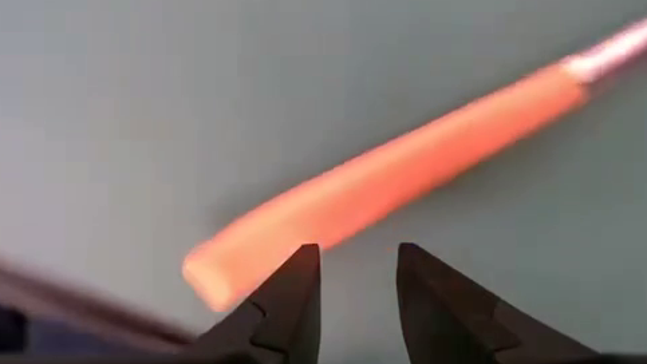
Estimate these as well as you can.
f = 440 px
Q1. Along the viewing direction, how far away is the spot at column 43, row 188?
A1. about 153 mm

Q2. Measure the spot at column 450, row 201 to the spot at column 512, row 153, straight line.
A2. about 22 mm

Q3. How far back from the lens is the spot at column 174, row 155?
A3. about 139 mm

